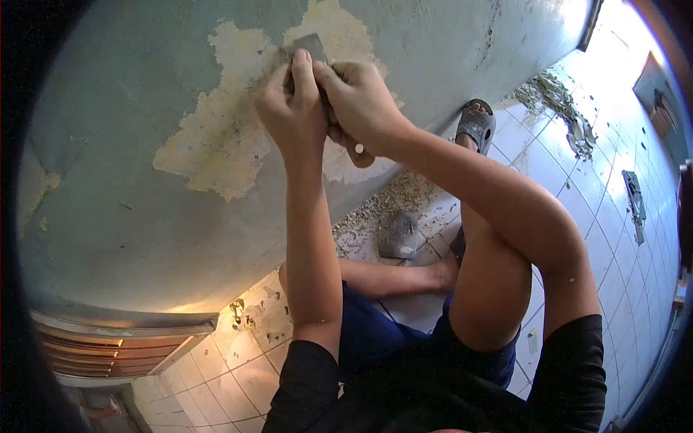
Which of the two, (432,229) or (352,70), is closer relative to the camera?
(352,70)

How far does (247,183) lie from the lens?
333 millimetres

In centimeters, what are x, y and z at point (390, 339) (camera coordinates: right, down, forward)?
(8.6, 29.9, 47.9)

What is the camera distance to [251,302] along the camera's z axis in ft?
2.150

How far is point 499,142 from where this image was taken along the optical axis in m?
0.661

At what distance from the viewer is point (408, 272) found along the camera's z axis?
0.539 m

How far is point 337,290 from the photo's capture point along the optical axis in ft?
1.025

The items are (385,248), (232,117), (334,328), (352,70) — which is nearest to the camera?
(352,70)

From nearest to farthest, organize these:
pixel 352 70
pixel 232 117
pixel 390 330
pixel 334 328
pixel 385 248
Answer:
pixel 352 70 < pixel 232 117 < pixel 334 328 < pixel 390 330 < pixel 385 248

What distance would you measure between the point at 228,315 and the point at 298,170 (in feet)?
2.318

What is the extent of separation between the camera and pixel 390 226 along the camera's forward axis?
632 mm

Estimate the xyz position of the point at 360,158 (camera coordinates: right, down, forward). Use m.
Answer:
(0.006, -0.069, 0.255)

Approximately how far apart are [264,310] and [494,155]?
3.107 ft

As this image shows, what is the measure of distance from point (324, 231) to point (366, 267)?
0.298 meters

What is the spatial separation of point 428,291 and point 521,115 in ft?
2.687

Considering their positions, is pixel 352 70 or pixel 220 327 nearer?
pixel 352 70

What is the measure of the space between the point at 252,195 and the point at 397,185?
446 mm

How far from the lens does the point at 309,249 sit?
27.0 cm

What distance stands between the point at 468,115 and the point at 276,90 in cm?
56.7

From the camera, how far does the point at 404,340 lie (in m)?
0.472

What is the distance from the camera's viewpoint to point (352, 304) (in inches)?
20.73

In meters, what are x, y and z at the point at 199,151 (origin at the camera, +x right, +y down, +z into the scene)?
(-0.200, -0.084, 0.223)
